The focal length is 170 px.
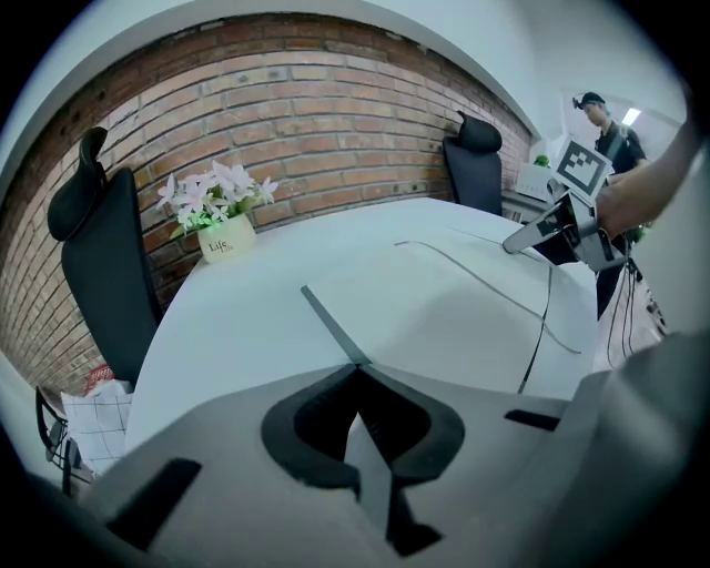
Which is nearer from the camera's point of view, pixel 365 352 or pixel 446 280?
pixel 365 352

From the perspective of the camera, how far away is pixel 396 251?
24.7 centimetres

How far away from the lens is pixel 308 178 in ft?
1.482

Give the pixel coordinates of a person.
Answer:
(605,123)

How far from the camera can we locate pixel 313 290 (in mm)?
190

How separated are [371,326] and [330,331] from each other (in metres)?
0.036

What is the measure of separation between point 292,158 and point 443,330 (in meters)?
0.549

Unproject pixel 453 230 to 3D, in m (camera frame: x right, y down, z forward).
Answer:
(0.199, -0.109, 0.301)

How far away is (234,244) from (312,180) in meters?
0.312

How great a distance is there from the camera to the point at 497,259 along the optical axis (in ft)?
0.663

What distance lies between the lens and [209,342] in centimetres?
13.6

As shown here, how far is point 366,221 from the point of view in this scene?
388mm

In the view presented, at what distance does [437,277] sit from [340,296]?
115mm

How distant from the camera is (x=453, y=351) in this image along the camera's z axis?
11.1cm

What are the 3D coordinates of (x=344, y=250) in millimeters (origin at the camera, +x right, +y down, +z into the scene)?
(-16, -55, 268)

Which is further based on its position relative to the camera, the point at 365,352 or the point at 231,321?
the point at 231,321

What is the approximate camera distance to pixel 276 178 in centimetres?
41.0

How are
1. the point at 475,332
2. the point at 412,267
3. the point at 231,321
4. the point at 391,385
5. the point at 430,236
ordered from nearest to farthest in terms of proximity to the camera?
the point at 391,385
the point at 475,332
the point at 231,321
the point at 412,267
the point at 430,236
